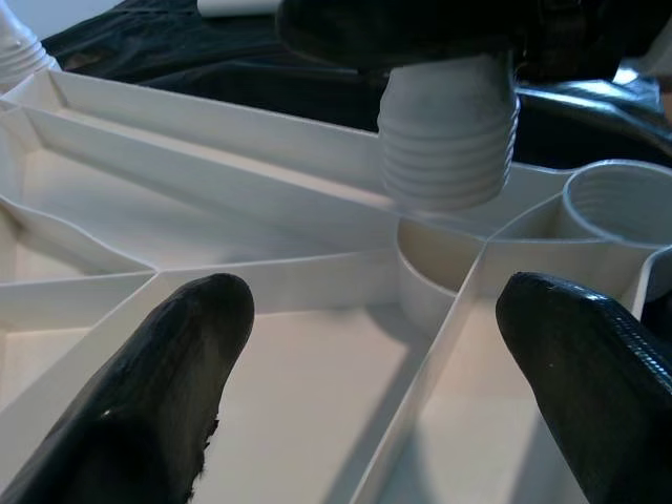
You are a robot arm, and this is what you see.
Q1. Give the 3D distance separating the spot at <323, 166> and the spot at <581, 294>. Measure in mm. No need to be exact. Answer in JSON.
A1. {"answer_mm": 206}

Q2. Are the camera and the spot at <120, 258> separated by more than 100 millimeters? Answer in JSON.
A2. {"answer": true}

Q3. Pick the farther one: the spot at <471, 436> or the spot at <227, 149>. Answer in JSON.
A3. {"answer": "spot at <227, 149>"}

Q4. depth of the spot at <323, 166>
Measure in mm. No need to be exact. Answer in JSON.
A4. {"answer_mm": 266}

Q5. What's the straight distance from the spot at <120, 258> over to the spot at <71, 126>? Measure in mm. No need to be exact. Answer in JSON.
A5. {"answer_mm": 146}

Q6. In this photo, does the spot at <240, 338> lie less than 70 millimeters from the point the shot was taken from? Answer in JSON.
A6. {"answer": false}

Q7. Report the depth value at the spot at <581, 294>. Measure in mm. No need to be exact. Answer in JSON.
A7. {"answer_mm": 77}

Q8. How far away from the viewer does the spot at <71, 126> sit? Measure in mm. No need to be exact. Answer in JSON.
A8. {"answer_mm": 311}

